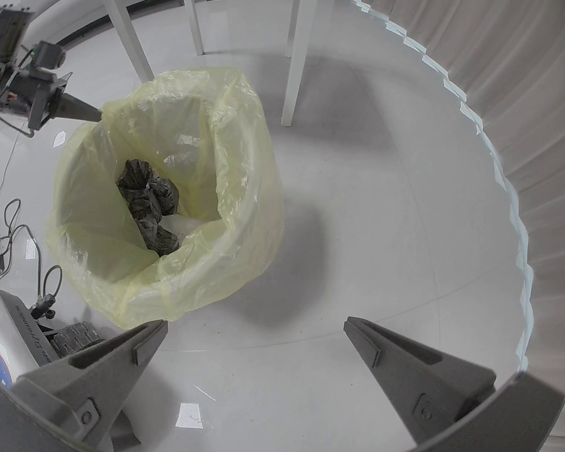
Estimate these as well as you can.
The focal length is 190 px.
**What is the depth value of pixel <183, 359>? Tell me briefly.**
30.0 cm.

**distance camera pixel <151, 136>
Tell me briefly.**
The camera is 19.6 cm from pixel <151, 136>.

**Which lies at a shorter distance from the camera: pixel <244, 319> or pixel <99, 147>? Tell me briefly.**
Looks like pixel <99, 147>.

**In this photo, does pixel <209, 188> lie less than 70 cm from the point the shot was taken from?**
yes

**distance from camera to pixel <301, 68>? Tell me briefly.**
Around 31.4 cm.

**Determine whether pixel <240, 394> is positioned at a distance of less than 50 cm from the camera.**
yes

